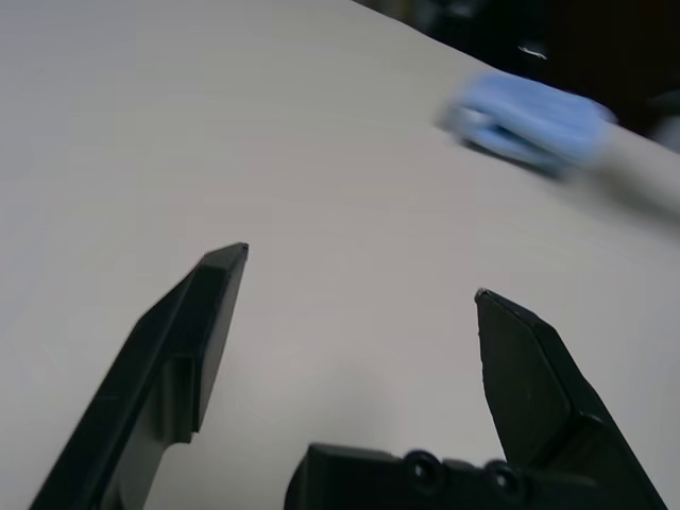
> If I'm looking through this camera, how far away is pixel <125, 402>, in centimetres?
6.1 cm
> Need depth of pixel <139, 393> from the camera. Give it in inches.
2.5 in
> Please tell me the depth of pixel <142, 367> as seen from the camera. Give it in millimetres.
67 mm
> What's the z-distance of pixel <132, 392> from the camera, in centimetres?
6.3 cm
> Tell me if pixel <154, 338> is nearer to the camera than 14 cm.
yes
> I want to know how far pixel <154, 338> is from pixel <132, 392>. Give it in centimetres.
1.2 cm
